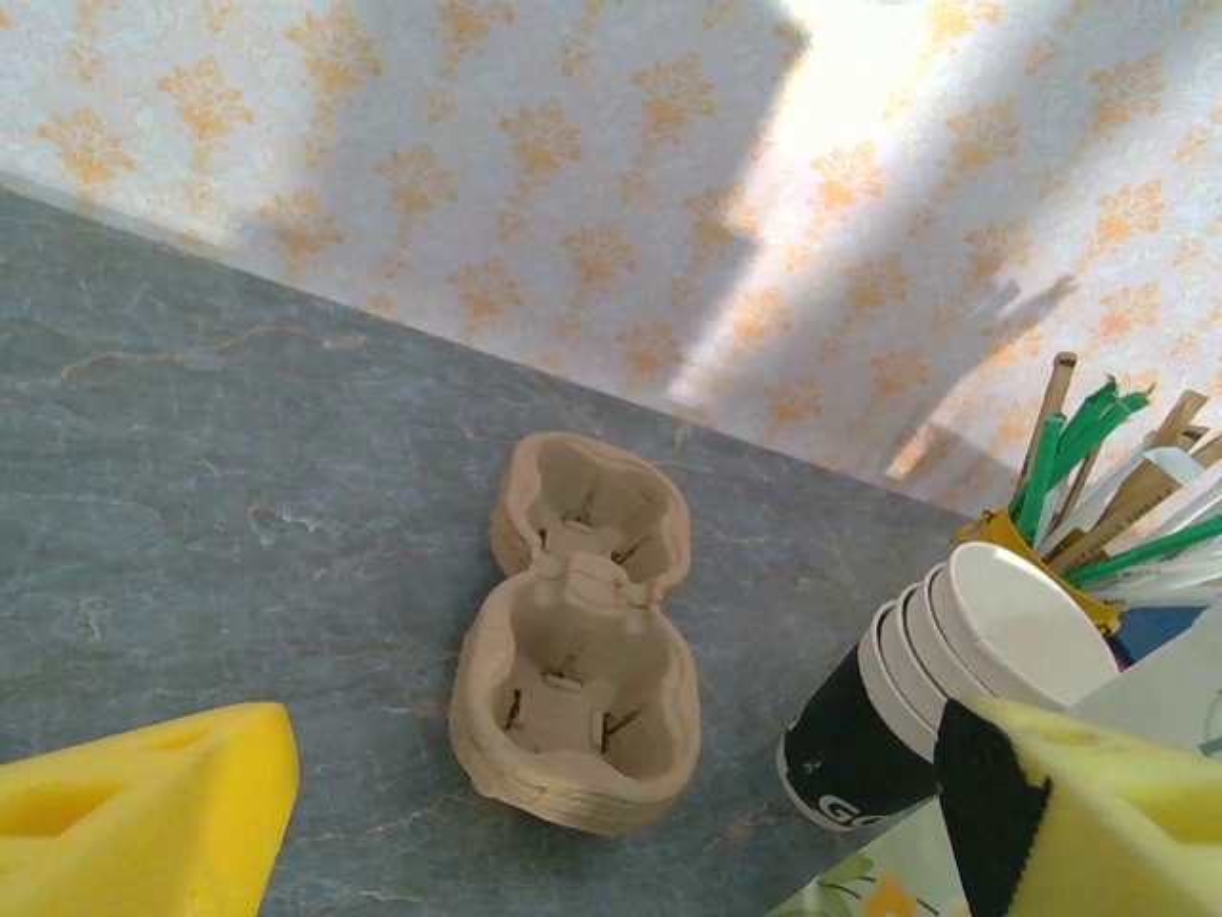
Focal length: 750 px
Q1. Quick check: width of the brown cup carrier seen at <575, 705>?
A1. 10.2 centimeters.

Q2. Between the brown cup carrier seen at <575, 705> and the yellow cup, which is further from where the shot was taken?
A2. The yellow cup.

